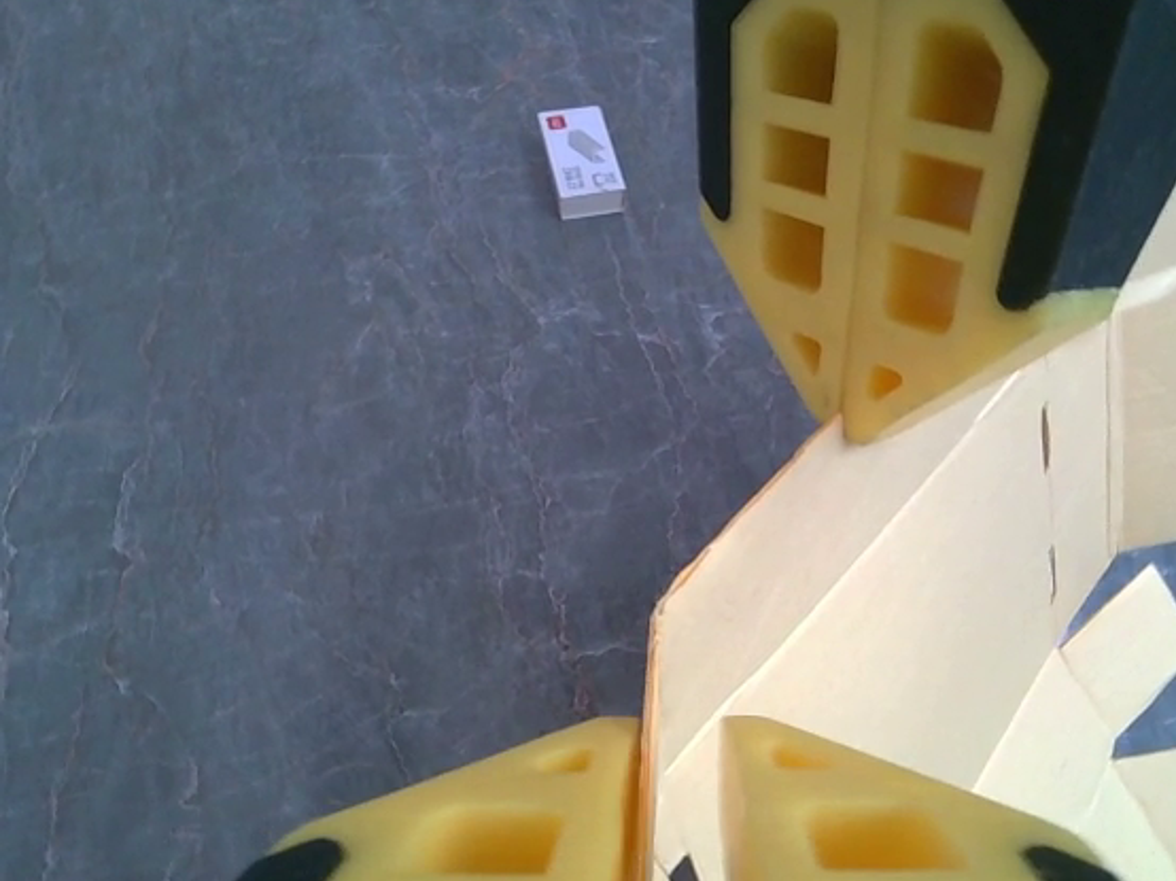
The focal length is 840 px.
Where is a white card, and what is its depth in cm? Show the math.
Location: (578, 160)
Edges: (551, 169), (615, 154)
Size in pixels = sqrt((615 - 551)**2 + (169 - 154)**2) = 66 px
Real size ~ 3.1 cm
Distance = focal length * real size / size in pixels = 840 * 3.1 / 66 = 39.5 cm
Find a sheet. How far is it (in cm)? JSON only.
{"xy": [935, 574], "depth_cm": 17.4}
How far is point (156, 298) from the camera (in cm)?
35.2
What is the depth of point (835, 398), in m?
0.118
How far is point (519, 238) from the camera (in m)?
0.383
